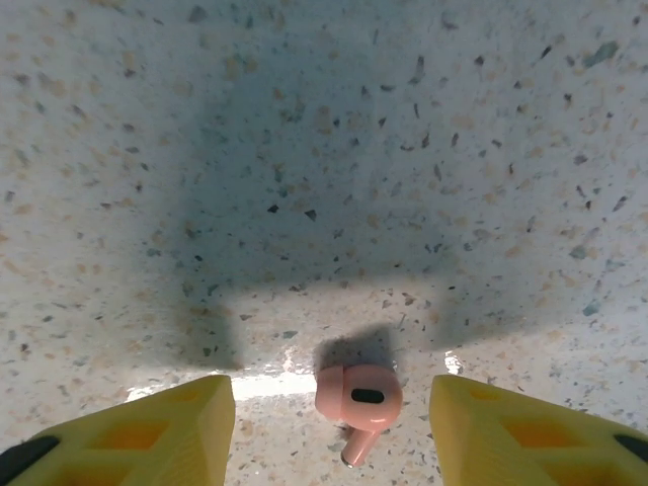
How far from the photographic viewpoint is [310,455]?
0.368 ft

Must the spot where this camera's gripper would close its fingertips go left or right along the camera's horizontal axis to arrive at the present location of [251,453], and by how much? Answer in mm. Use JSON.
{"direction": "left", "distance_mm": 22}

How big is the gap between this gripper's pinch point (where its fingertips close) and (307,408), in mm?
18

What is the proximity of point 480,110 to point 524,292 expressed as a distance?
0.152 ft

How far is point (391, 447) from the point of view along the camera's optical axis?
0.370ft

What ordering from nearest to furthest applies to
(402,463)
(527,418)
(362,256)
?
1. (527,418)
2. (362,256)
3. (402,463)

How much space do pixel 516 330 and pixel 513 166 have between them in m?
0.04

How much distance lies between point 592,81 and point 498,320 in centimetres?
5.8

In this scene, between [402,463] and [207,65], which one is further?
[402,463]

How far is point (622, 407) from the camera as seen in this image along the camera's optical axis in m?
0.11

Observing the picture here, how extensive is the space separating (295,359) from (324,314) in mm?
15

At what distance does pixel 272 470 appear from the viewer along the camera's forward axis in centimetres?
11.3

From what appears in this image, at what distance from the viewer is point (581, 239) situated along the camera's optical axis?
0.312 feet

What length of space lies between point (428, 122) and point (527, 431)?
0.06 m

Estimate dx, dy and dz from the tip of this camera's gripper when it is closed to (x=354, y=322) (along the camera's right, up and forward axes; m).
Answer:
(0.006, 0.016, 0.006)

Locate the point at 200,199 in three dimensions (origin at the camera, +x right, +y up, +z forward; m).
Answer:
(-0.027, 0.010, 0.087)

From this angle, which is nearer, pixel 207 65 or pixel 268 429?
pixel 207 65

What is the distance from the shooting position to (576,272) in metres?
0.10

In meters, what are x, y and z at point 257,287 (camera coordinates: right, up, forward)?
(-0.016, -0.009, 0.094)

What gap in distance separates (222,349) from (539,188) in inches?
3.35

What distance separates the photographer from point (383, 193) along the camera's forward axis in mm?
89

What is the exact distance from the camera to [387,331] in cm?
10.0

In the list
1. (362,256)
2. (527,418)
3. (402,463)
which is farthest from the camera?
(402,463)

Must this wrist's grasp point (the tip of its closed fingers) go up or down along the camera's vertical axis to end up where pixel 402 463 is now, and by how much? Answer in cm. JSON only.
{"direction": "down", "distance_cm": 2.9}

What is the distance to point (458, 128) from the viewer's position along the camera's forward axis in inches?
3.35

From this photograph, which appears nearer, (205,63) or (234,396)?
(205,63)

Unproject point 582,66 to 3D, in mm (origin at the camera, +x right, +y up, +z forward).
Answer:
(54, 38, 82)
